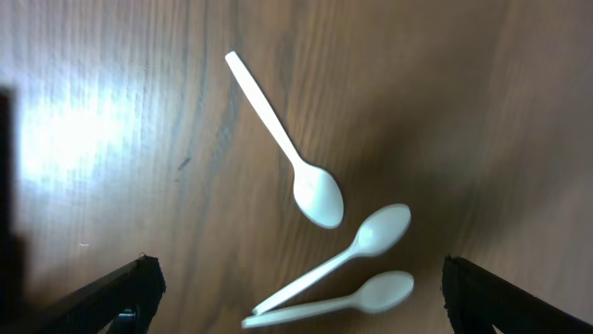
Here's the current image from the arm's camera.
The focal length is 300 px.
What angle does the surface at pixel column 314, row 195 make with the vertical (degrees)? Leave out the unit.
89
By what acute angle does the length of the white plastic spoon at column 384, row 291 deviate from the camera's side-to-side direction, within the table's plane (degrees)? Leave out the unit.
12
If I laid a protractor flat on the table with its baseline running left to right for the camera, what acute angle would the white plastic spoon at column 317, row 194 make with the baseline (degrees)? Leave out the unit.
64
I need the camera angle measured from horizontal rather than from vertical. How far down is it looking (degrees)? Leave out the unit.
75
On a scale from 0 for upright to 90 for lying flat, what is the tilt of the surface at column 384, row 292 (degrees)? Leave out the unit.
89
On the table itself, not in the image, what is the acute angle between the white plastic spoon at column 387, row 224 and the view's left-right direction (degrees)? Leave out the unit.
36
